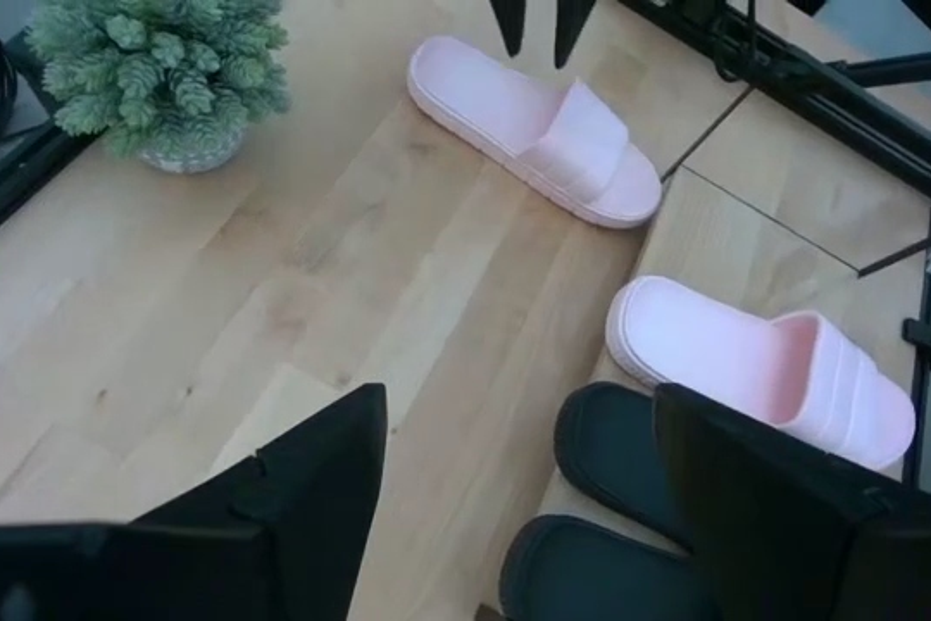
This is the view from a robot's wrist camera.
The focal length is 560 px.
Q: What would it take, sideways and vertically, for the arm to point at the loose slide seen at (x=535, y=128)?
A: 4.0 centimetres right, 4.4 centimetres up.
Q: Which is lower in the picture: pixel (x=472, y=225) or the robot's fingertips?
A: The robot's fingertips.
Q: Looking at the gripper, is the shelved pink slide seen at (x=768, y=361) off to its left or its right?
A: Right.
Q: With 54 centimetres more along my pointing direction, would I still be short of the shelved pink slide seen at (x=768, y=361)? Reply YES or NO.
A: NO.
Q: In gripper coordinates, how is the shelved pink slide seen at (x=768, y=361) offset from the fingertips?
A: 20.3 centimetres right, 11.5 centimetres down, 27.7 centimetres forward.
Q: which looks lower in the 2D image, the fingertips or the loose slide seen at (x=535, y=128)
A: The fingertips.
